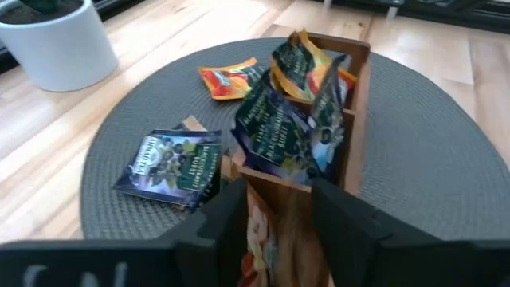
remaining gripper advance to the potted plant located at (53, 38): 176 millimeters
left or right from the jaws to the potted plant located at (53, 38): Left
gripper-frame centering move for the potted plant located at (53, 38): Left: 212 millimeters, up: 69 millimeters
